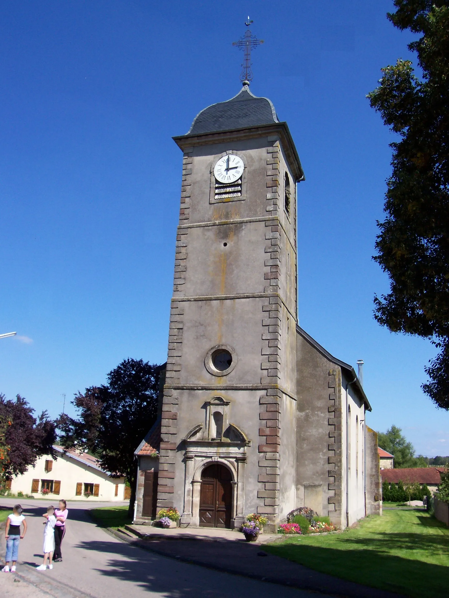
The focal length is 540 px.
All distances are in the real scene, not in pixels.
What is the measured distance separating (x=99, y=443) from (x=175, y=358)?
26.2 ft

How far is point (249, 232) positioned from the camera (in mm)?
20047

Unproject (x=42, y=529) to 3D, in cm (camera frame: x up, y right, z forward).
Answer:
(-798, -628, 1862)

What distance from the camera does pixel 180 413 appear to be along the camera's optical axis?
1869cm

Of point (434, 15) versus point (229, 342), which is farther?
point (229, 342)

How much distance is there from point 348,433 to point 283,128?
41.3 ft

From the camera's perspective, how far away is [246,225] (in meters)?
20.1

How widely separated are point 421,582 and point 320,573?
1902mm

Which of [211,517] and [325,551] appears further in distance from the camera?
[211,517]

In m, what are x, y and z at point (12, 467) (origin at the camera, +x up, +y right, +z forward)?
(-7.75, -9.77, 24.88)

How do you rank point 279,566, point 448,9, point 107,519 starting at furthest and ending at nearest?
1. point 107,519
2. point 279,566
3. point 448,9

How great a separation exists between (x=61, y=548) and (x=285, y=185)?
15.5 m

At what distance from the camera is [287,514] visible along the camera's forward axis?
1794 centimetres

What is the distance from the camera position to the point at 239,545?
1441cm

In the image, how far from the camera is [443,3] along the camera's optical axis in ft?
34.2

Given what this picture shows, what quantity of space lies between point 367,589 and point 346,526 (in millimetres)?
11189

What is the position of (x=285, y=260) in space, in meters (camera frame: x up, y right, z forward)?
(1.48, 2.39, 20.98)

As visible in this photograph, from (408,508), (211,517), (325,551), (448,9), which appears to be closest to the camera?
(448,9)

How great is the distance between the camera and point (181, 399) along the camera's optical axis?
1883 cm

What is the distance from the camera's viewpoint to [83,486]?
150 feet

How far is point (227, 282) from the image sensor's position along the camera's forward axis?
19.7 meters

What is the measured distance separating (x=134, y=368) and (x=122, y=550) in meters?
12.9

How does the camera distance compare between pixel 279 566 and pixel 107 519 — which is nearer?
pixel 279 566
